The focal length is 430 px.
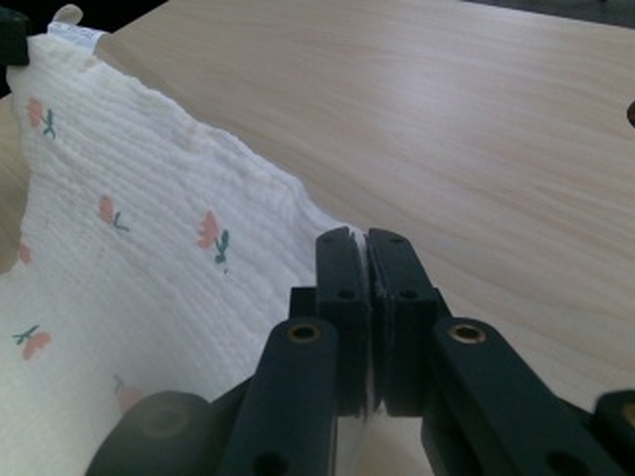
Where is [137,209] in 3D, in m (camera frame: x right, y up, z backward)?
(-0.088, 0.014, -0.212)

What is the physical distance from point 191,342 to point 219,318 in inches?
0.95

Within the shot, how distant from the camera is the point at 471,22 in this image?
0.367m

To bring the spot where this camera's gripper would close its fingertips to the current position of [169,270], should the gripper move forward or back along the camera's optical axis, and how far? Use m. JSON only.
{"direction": "forward", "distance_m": 0.090}

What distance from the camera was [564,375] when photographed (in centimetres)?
17.9

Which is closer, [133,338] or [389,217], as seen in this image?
[133,338]

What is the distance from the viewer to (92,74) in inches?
8.80

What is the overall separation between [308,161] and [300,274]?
0.563 feet

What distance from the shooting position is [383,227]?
0.249m

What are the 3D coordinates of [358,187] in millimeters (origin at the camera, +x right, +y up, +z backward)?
(26, 32, -273)

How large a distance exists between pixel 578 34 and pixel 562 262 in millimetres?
216

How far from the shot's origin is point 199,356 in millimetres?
190

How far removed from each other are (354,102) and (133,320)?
0.722ft

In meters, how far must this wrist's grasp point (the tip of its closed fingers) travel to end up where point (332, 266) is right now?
0.024

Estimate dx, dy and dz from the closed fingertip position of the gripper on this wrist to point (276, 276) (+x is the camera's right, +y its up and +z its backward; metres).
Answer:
(-0.024, -0.007, -0.041)

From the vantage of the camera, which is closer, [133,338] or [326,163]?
[133,338]

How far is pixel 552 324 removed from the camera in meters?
0.194

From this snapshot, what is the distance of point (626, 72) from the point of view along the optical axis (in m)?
0.287

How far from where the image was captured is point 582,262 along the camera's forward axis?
0.686ft

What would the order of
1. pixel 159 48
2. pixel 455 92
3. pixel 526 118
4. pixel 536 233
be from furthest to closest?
pixel 159 48 → pixel 455 92 → pixel 526 118 → pixel 536 233

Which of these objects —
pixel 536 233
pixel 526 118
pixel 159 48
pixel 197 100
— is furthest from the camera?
pixel 159 48

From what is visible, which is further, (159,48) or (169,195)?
(159,48)

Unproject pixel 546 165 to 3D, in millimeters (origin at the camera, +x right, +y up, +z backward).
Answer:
(135, 43, -251)

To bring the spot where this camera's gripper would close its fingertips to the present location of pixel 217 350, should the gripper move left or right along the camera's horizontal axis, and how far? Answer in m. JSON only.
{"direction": "left", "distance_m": 0.052}

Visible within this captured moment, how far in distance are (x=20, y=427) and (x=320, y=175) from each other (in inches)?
8.47

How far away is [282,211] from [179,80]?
318mm

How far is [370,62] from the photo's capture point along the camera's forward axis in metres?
0.362
